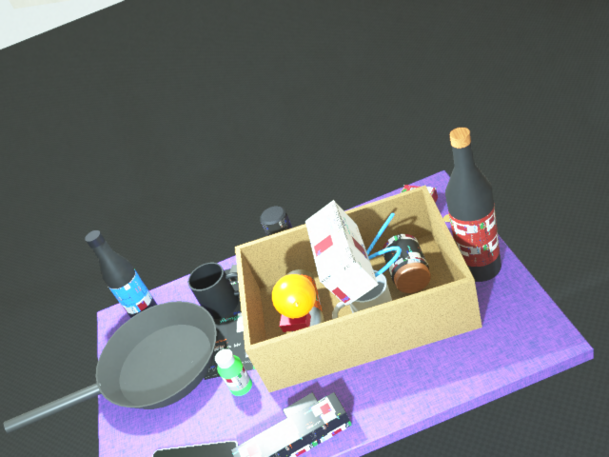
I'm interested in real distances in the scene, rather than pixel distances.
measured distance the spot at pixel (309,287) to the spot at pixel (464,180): 306 mm
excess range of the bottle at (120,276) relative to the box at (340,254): 183 mm
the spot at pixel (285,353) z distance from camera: 1045 mm
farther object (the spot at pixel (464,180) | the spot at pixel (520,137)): the spot at pixel (520,137)
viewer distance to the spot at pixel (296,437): 979 mm
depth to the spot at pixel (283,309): 1063 mm
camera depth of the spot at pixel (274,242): 1222 mm
